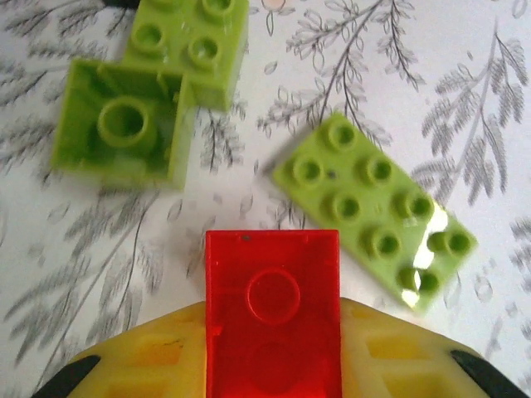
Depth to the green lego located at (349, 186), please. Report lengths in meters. 0.101 meters.
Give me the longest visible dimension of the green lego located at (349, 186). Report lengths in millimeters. 62 millimeters.
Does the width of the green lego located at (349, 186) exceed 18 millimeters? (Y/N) Y.
